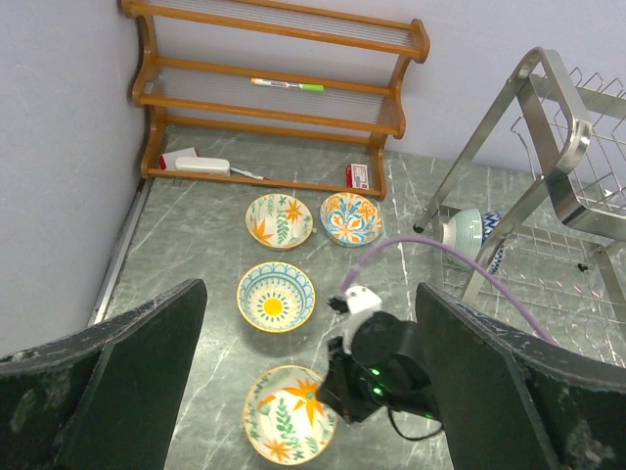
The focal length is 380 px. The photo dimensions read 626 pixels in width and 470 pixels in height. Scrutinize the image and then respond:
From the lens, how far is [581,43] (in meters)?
0.721

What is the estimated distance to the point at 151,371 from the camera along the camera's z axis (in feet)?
0.333

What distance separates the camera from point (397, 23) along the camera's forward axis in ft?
2.271

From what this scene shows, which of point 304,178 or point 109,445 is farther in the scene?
point 304,178

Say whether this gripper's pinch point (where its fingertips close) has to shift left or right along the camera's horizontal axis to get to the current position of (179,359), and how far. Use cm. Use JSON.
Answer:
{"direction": "left", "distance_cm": 4.3}

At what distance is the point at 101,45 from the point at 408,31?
1.684 ft

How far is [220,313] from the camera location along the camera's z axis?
2.059 ft

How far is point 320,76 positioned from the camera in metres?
0.784

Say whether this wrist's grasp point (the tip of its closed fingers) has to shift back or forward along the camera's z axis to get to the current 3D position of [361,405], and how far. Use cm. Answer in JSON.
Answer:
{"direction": "forward", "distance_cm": 29.8}

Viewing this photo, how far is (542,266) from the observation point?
81.7 cm

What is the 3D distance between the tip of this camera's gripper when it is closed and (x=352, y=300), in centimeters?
30.9

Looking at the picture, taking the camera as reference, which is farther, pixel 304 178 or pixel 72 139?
pixel 304 178

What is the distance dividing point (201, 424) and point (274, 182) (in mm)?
460

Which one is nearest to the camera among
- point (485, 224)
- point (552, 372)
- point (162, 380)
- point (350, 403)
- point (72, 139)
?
point (552, 372)

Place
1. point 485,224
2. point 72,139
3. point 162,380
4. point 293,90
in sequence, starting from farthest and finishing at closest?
point 293,90 → point 485,224 → point 72,139 → point 162,380

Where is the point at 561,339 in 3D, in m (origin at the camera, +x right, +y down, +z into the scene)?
(0.475, 0.193, 0.720)

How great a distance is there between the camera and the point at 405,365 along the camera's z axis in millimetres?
341

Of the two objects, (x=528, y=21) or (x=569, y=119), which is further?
(x=528, y=21)

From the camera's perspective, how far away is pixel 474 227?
668 millimetres

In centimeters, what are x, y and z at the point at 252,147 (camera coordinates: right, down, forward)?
(-13.2, -20.1, 85.6)

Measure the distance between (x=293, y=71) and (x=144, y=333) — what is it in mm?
768

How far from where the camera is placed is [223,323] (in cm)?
62.0

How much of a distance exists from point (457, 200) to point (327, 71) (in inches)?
16.10

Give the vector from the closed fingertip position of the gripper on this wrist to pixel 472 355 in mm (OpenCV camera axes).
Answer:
(38, 10, -56)

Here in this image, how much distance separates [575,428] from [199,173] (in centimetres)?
76.2

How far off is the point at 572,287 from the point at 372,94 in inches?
23.06

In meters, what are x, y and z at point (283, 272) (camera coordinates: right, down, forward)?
(-0.048, 0.059, 0.644)
